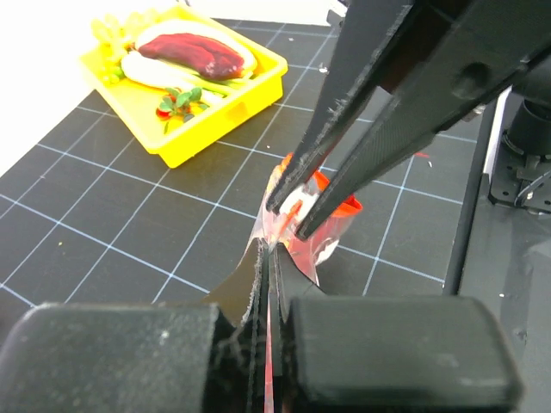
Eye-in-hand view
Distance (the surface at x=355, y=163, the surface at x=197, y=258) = 0.332 metres
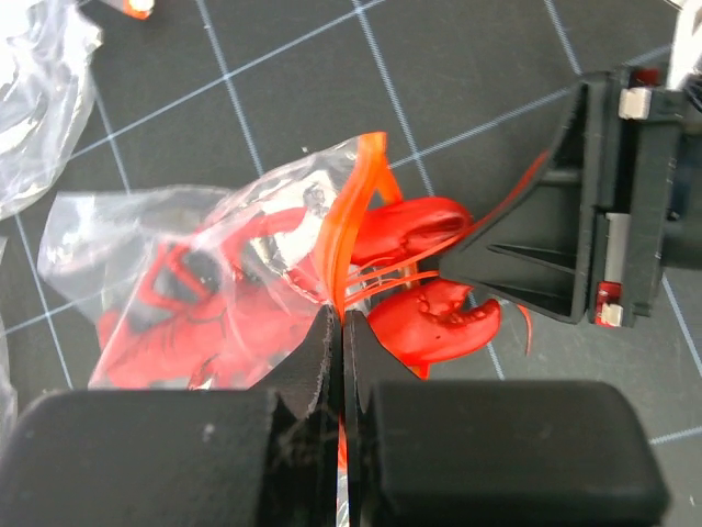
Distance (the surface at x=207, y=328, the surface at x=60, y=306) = 0.145 metres
